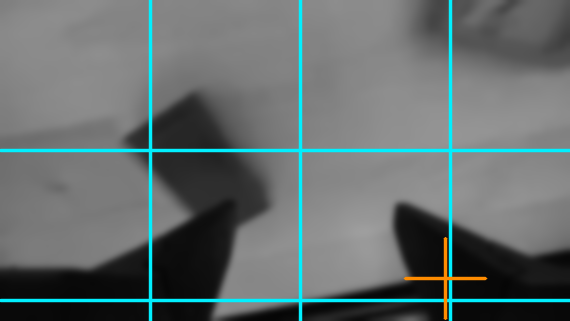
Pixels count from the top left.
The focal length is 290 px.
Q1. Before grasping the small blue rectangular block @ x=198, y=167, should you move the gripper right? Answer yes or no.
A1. no

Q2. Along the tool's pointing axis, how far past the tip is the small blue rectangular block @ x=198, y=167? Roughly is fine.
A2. 22 mm

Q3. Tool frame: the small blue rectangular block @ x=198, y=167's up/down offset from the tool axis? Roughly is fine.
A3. up: 10 mm

